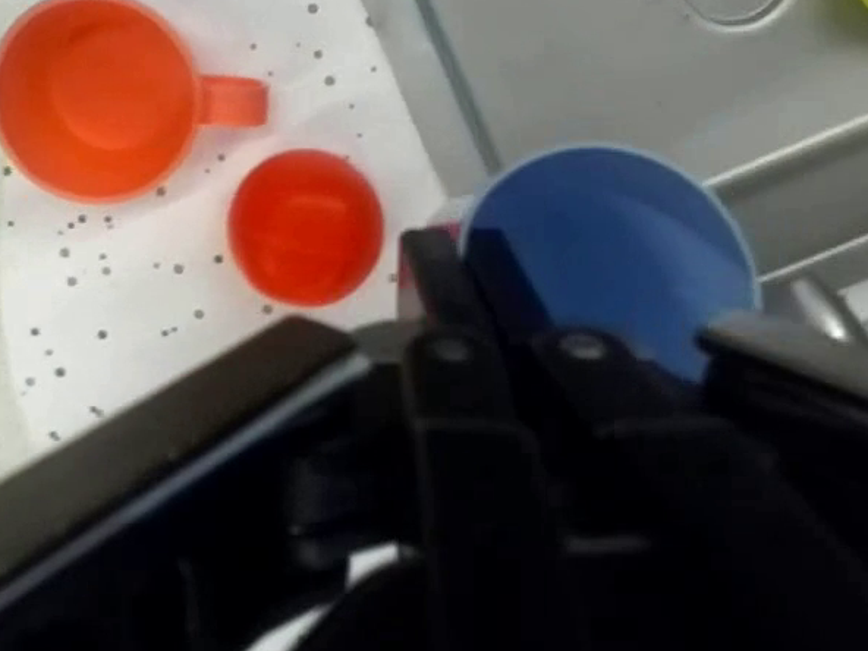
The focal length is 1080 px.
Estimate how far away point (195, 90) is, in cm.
29.4
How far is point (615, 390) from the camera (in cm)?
11.4
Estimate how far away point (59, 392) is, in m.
0.357
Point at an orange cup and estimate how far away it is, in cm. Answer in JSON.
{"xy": [100, 93], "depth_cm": 33.0}
